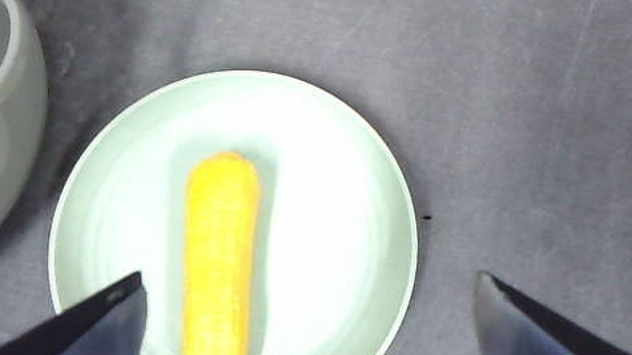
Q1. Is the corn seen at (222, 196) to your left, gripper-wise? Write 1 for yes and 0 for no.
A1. 1

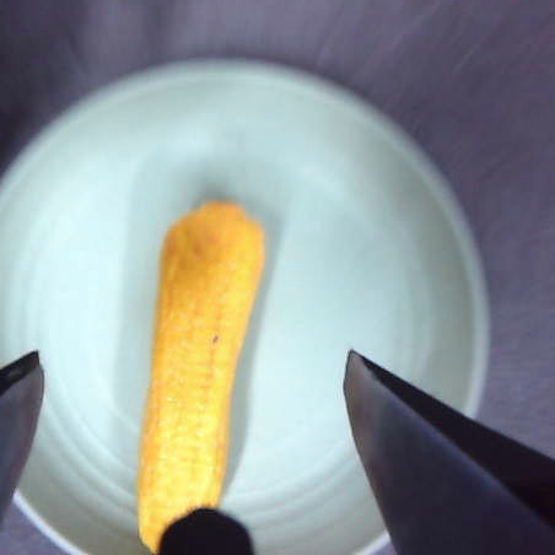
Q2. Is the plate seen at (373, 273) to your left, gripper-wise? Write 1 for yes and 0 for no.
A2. 0

